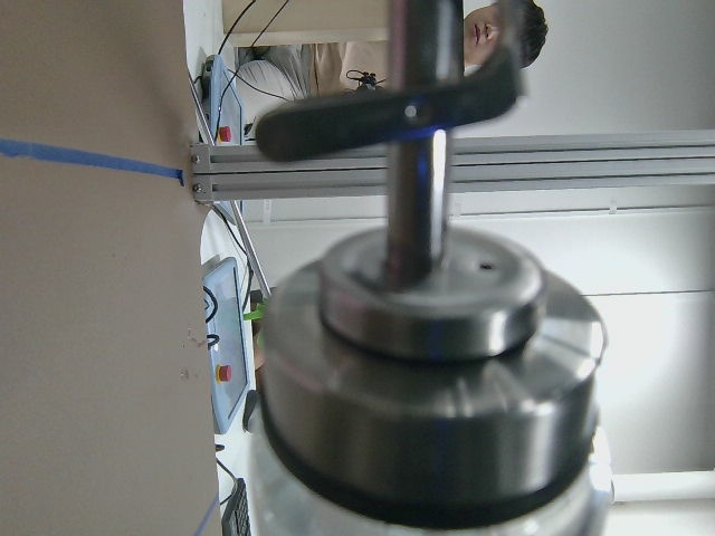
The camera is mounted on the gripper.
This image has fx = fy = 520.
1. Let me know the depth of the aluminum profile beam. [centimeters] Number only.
57.1
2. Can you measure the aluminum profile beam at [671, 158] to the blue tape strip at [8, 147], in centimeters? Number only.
61.5
